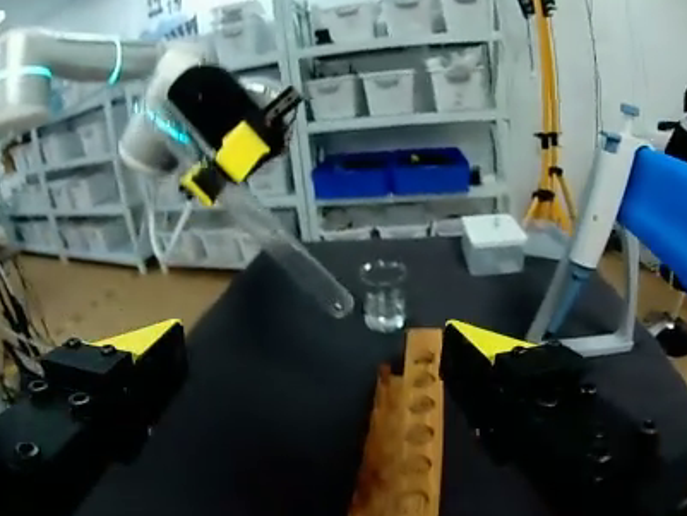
Query: In the actual world, pixel [502, 55] is how far from pixel [412, 362]?
a) 2189.9 cm b) 207.3 cm c) 454.8 cm d) 998.0 cm
Result: b) 207.3 cm
Query: How far is pixel [586, 33] from me, looking through this camera?
a) 169.6 cm b) 786.4 cm c) 365.3 cm d) 1693.1 cm
Result: a) 169.6 cm
Query: farther from camera: pixel [502, 55] or pixel [28, 182]?
a) pixel [28, 182] b) pixel [502, 55]
Result: a) pixel [28, 182]
Query: Depth of pixel [509, 300] from the viewer?
a) 52.4 cm b) 90.9 cm
Result: a) 52.4 cm
Query: How far into the scene is pixel [412, 362], counting from the camera?
a) 152.8 cm b) 70.1 cm c) 14.8 cm d) 32.2 cm
Result: d) 32.2 cm
Query: Depth reading at pixel [607, 196]?
a) 24.3 cm b) 43.1 cm
Result: a) 24.3 cm
Query: Give the depth of pixel [446, 264] relative to the camera.
a) 66.5 cm b) 41.9 cm
Result: a) 66.5 cm
Query: Please determine how far apart pixel [28, 182] and pixel [509, 300] are.
a) 203.4 cm b) 96.9 cm c) 46.2 cm d) 426.9 cm
Result: d) 426.9 cm
